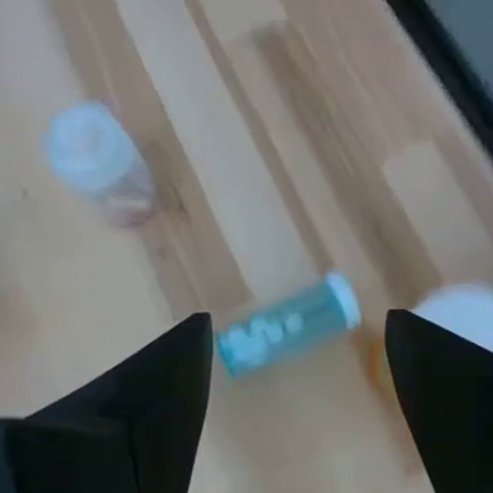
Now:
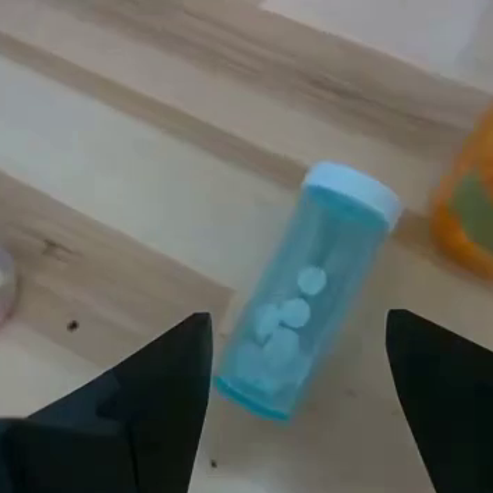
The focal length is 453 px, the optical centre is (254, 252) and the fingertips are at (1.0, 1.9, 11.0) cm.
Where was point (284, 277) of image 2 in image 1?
[281, 313]
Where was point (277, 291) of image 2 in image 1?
[274, 313]
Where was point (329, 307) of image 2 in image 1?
[293, 342]
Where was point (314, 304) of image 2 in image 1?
[286, 335]
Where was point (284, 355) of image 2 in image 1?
[254, 346]
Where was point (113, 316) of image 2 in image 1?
[185, 264]
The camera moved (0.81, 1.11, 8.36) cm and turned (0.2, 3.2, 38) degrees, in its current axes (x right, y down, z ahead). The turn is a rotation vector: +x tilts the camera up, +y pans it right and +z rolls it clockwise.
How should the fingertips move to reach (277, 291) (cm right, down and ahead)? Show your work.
Same point in image 1: (274, 313)
Lens distortion: small
With the camera's turn undone = (274, 313) rotated by (-0.2, -3.2, -38) degrees = (284, 297)
Parallax in x = 284 - 277 = 7 px, too small to triangulate
Estimated depth ≈ 11.8 cm
Right of the camera = (x - centre x) · depth / focal length = (277 - 254) · 11.8 / 453 = 0.6 cm
Down from the camera = (y - centre y) · depth / focal length = (291 - 252) · 11.8 / 453 = 1.0 cm
From the fingertips = (right, down, depth) - fingertips = (0.6, 1.0, 11.8) - (1.0, 1.9, 11.0) = (-0.4, -0.9, 0.8) cm
Is that point where the fingertips would close? maybe
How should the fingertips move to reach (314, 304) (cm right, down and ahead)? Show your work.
Same point in image 1: (286, 335)
Lens distortion: small
With the camera's turn undone = (286, 335) rotated by (-0.2, -3.2, -38) degrees = (307, 307)
Parallax in x = 307 - 314 = -7 px, too small to triangulate
Estimated depth ≈ 11.5 cm
Right of the camera = (x - centre x) · depth / focal length = (314 - 254) · 11.5 / 453 = 1.5 cm
Down from the camera = (y - centre y) · depth / focal length = (304 - 252) · 11.5 / 453 = 1.3 cm
From the fingertips = (right, down, depth) - fingertips = (1.5, 1.3, 11.5) - (1.0, 1.9, 11.0) = (0.5, -0.6, 0.5) cm
Is that point where the fingertips would close? maybe
